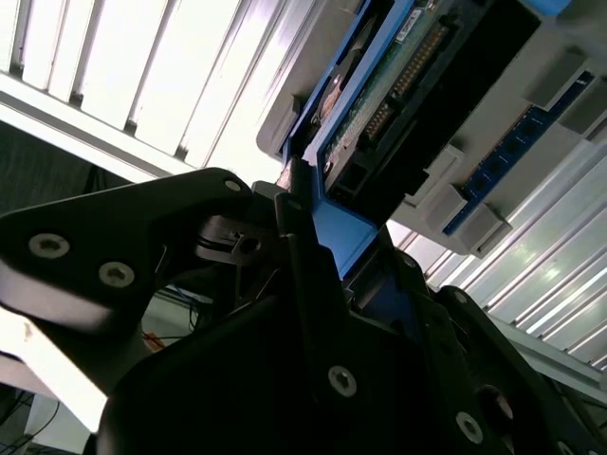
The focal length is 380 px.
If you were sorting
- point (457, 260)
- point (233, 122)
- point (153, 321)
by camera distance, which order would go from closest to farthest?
1. point (233, 122)
2. point (457, 260)
3. point (153, 321)

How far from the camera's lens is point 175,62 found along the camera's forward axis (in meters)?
0.25

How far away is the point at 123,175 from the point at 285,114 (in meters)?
0.14

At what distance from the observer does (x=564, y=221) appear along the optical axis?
31.2 centimetres

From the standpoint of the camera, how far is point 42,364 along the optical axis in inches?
2.61

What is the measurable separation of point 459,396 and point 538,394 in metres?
0.03

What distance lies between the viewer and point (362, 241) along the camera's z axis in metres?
0.13

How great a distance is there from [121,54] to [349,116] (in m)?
0.19

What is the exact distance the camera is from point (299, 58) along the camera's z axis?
23.8 cm

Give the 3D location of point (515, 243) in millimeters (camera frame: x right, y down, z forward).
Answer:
(185, 15, 323)

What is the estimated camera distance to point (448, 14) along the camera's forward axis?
0.325 feet

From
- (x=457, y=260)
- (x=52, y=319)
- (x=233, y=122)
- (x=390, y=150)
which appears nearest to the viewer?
(x=52, y=319)

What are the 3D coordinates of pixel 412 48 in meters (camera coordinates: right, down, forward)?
(0.031, -0.050, 0.106)

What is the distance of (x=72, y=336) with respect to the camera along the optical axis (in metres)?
0.07

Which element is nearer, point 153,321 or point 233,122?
point 233,122

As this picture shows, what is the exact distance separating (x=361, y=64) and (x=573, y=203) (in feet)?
0.84

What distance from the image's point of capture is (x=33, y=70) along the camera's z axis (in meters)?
0.25

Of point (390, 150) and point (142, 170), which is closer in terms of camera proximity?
point (390, 150)

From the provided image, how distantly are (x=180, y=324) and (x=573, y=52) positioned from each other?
1299 mm

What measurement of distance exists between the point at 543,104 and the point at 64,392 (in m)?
0.28

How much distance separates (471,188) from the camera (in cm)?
27.6

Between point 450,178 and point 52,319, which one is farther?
point 450,178

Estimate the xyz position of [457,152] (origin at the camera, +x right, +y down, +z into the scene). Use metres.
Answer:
(0.108, -0.051, 0.261)
